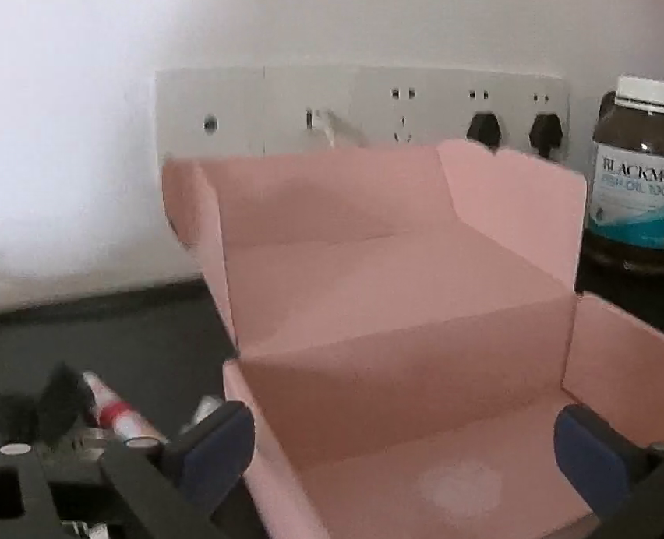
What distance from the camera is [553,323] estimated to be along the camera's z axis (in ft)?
0.861

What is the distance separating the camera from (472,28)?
501mm

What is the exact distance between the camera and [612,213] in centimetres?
42.8

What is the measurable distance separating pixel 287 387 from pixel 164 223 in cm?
25.5

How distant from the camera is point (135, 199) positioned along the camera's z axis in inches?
16.56

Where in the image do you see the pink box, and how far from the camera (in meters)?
[404,313], 0.248 meters

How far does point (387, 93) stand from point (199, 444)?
0.415 m

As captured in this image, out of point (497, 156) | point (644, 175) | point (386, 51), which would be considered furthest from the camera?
point (386, 51)

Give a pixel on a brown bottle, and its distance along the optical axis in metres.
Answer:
[643,173], 0.401 metres

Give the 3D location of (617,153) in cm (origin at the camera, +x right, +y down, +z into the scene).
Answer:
(22.2, -9.2, 41.4)

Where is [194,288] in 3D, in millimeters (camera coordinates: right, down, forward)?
(-100, 14, 417)

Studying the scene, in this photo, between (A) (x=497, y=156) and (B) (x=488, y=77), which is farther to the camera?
(B) (x=488, y=77)

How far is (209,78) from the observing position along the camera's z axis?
413mm

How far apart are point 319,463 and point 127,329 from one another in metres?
0.176

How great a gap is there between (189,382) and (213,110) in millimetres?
215

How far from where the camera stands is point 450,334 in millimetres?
244

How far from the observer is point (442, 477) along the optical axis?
22.6 centimetres

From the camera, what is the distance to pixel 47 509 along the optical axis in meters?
0.071

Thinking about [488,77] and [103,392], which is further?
[488,77]
